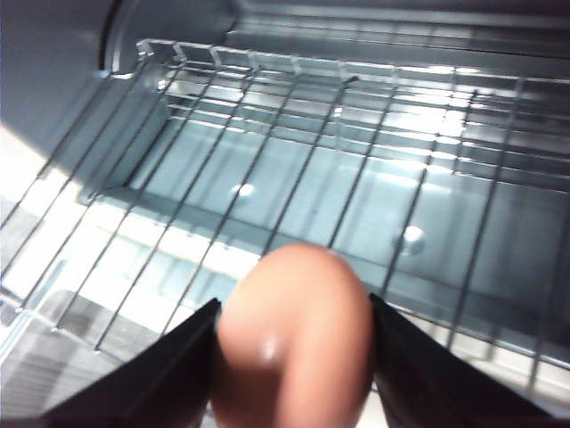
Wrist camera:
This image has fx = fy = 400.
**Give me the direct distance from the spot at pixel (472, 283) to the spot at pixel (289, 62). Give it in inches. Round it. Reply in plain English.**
The spot at pixel (472, 283) and the spot at pixel (289, 62) are 6 in apart.

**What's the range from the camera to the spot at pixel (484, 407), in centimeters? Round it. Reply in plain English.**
In this image, the depth of the spot at pixel (484, 407) is roughly 7 cm.

